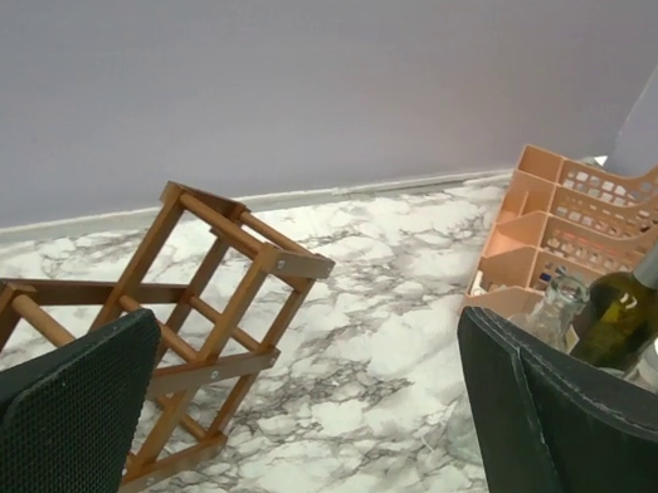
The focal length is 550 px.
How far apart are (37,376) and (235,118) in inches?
26.70

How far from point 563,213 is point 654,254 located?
15.15 inches

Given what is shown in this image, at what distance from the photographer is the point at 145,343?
0.140 meters

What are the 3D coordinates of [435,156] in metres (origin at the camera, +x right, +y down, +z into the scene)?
(0.178, -0.150, 0.910)

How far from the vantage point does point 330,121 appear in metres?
0.790

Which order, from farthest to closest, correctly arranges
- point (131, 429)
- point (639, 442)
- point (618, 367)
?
point (618, 367) > point (131, 429) > point (639, 442)

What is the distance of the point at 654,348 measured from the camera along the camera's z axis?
41.5 cm

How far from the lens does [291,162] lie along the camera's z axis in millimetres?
820

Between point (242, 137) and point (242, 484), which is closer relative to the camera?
point (242, 484)

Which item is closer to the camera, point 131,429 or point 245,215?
point 131,429

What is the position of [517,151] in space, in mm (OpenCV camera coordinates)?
(336, -169, 966)

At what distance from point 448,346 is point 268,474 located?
0.891 ft

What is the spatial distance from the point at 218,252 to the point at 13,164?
0.318 metres

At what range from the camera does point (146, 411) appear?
1.881 ft

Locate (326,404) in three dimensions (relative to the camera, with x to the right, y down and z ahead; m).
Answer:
(-0.003, 0.176, 0.605)

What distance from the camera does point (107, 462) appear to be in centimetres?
11.6

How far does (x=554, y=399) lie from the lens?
0.299 feet

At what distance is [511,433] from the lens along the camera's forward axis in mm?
111

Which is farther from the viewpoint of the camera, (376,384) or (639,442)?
(376,384)

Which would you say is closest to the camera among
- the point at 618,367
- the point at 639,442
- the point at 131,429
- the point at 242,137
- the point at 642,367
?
the point at 639,442

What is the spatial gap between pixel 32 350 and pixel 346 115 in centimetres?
50.6

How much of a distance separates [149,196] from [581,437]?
76.8 cm

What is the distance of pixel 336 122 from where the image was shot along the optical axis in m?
0.796
